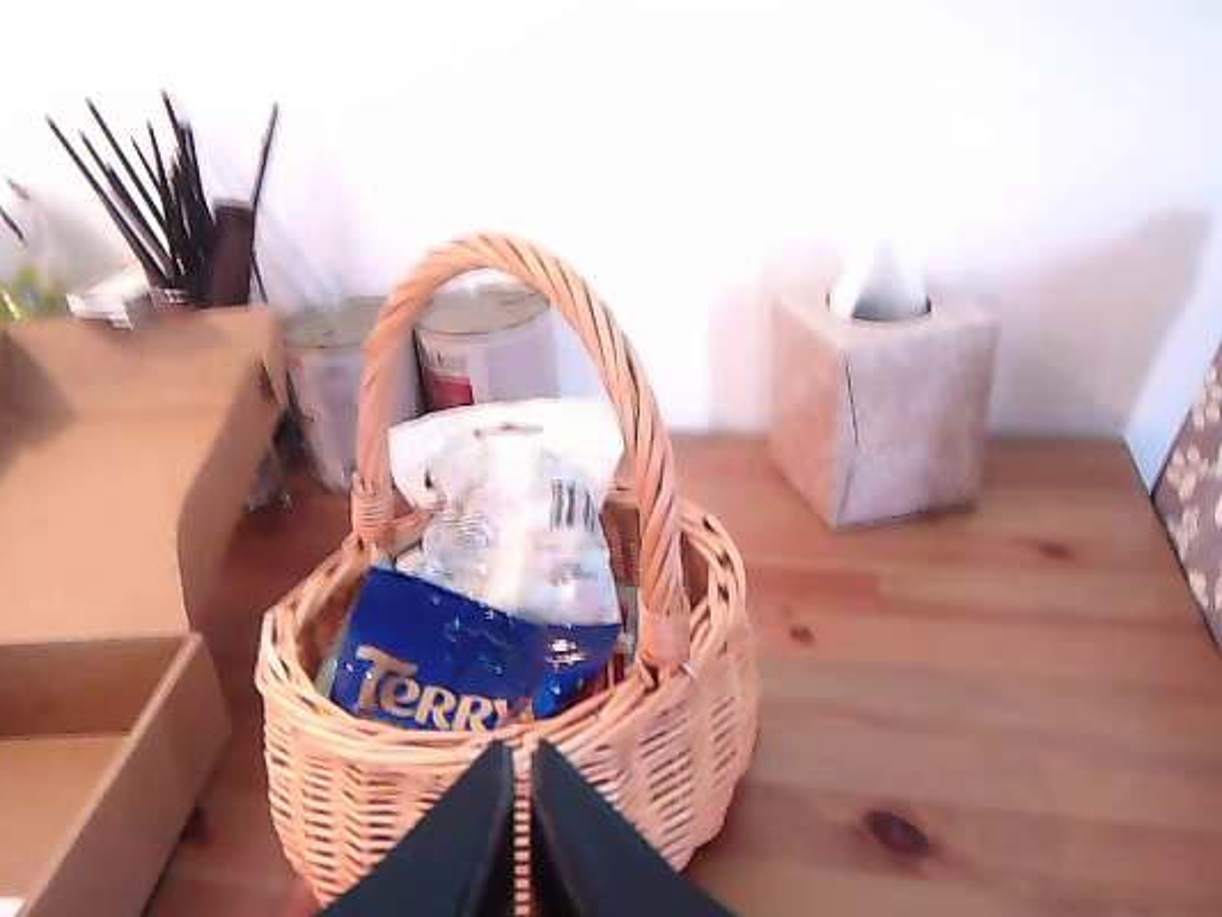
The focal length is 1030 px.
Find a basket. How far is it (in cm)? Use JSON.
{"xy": [663, 739], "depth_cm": 36.7}
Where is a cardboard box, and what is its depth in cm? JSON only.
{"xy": [17, 734], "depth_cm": 57.6}
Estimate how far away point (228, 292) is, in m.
0.725
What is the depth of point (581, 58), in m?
0.662
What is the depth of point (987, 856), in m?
0.426
